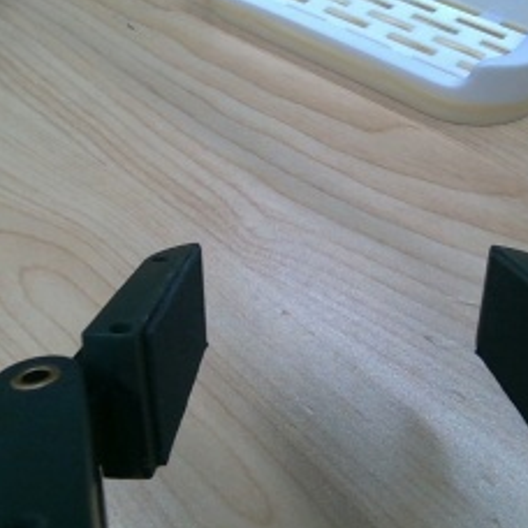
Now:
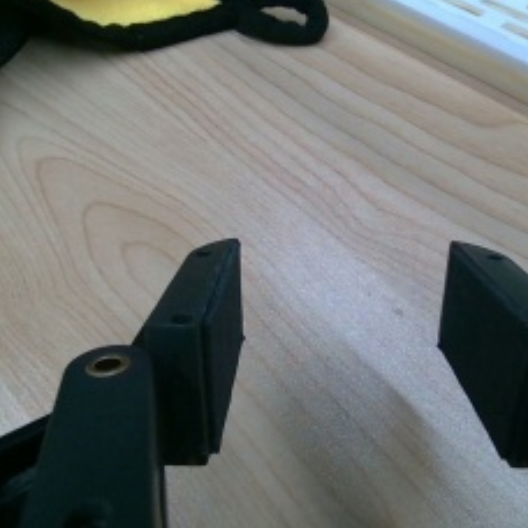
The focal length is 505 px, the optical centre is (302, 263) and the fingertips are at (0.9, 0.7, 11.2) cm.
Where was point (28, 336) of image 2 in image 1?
out of view
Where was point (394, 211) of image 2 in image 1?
[284, 218]
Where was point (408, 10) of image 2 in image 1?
[299, 26]
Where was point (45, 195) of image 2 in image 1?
out of view
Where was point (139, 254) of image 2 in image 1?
[36, 277]
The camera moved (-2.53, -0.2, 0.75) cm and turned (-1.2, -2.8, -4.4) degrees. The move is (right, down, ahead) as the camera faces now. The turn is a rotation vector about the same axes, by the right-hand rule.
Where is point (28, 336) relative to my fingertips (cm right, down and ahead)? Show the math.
In image 1: out of view, so can't triangulate
Estimated depth ~ 13.6 cm
Right of the camera = (x - centre x) * depth / focal length = (28 - 302) * 13.6 / 505 = -7.4 cm
Down from the camera = (y - centre y) * depth / focal length = (336 - 263) * 13.6 / 505 = 2.0 cm
From the fingertips = (right, down, depth) - fingertips = (-7.4, 2.0, 13.6) - (0.9, 0.7, 11.2) = (-8.3, 1.3, 2.4) cm
Is that point where the fingertips would close? no
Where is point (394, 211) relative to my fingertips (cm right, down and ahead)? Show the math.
In image 1: (284, 218)
Lens distortion: small
With the camera's turn undone = (284, 218) rotated by (1.2, 2.8, 4.4) degrees = (313, 207)
Shift in x = 313 - 394 = -81 px
Pixels from centre = 313 - 302 = 11 px
Depth = (focal length * move right - pixels from centre * move ahead) / shift = (505 * (-2.53) - 11 * 0.75) / (-81) = (-1277.65 - 8.25) / (-81) = -1285.9 / (-81) = 15.9 cm
Right of the camera = (x - centre x) * depth / focal length = (394 - 302) * 15.9 / 505 = 2.9 cm
Down from the camera = (y - centre y) * depth / focal length = (211 - 263) * 15.9 / 505 = -1.6 cm
From the fingertips = (right, down, depth) - fingertips = (2.9, -1.6, 15.9) - (0.9, 0.7, 11.2) = (2.0, -2.3, 4.7) cm
Is that point where the fingertips would close? no
